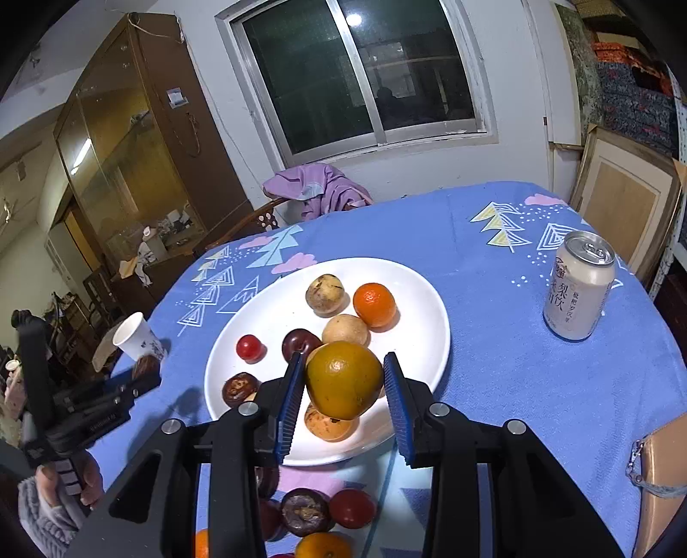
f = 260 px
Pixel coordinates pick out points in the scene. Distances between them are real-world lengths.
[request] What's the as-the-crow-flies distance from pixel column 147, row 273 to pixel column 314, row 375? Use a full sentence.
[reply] The actual distance between pixel column 147, row 273 and pixel column 314, row 375 is close to 149.2 cm.
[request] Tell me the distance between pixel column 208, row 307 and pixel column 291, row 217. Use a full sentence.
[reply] The distance of pixel column 208, row 307 from pixel column 291, row 217 is about 104.9 cm.
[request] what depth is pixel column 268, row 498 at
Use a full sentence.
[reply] From the viewpoint of this photo, pixel column 268, row 498 is 15.7 cm away.
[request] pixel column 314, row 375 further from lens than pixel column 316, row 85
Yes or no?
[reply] no
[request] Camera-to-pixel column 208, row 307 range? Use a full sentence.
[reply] Pixel column 208, row 307 has a depth from the camera of 43.5 cm.
